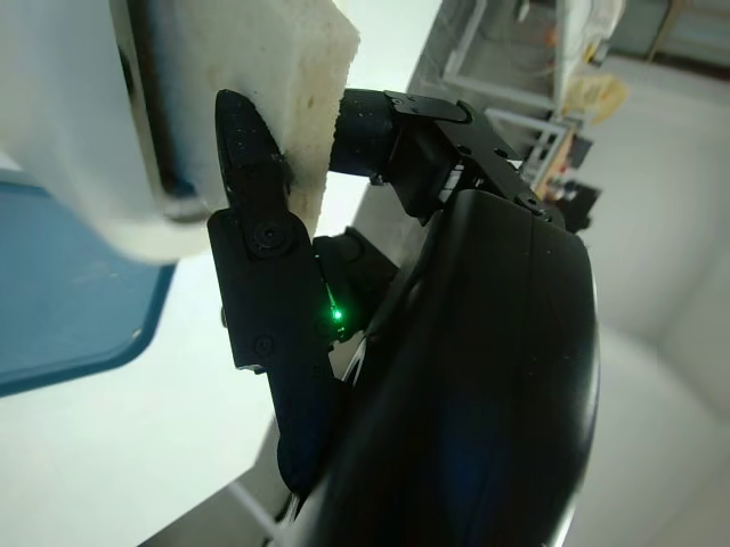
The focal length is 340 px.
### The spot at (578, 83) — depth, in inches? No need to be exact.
63 in.

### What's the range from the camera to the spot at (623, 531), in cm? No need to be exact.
About 295 cm from the camera.

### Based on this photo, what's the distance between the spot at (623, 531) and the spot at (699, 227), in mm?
They're about 2994 mm apart.

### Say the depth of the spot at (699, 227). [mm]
I'd say 3358 mm.

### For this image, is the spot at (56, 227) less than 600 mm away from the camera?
yes

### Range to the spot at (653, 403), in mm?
About 2984 mm.

